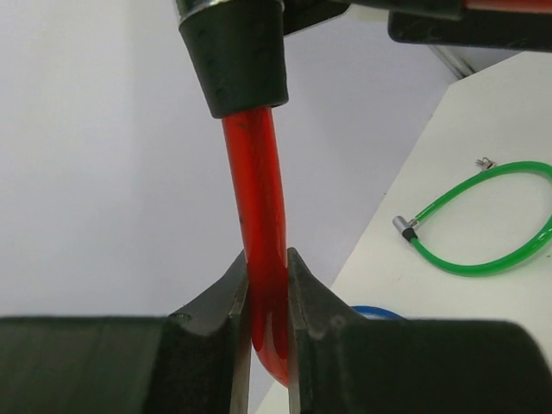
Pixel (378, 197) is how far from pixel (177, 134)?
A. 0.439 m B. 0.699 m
A
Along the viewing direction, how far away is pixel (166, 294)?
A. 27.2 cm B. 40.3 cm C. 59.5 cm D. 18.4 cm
C
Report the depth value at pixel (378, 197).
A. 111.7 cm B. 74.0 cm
B
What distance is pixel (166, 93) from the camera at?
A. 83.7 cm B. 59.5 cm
B
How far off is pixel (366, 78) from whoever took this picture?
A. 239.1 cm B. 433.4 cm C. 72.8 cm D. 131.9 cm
C
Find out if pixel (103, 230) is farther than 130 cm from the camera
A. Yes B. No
B
